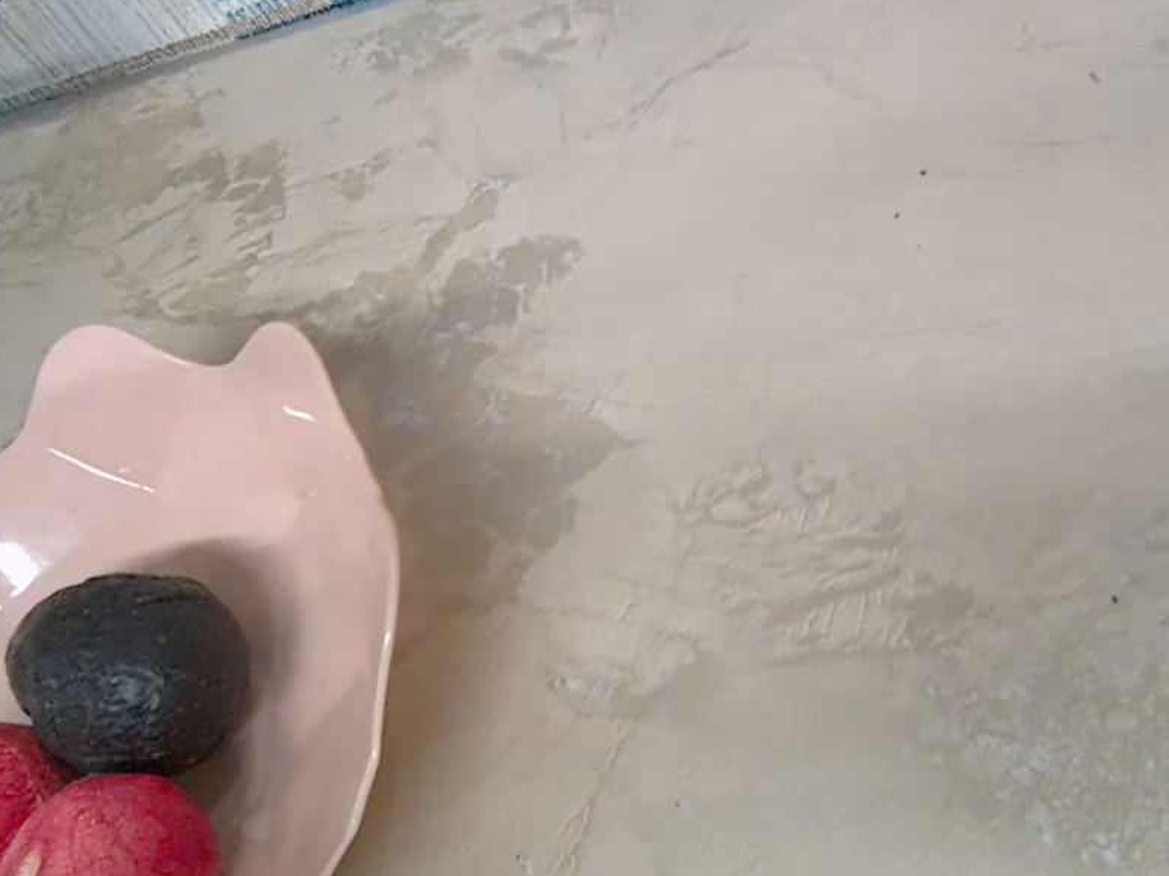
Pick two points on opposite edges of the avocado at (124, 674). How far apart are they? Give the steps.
Actual size ≈ 6.9 cm
Edges: (8, 674), (248, 674)
Size in pixels = 248 - 8 = 240 px
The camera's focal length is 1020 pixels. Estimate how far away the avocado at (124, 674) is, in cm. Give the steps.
Depth = focal length · actual size / size in pixels = 1020 · 6.9 / 240 = 29.3 cm
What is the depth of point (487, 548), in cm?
33.7
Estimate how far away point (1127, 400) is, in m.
0.29
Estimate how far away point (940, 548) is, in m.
0.29
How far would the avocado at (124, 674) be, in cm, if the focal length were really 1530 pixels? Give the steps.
Depth = focal length · actual size / size in pixels = 1530 · 6.9 / 240 = 44.0 cm
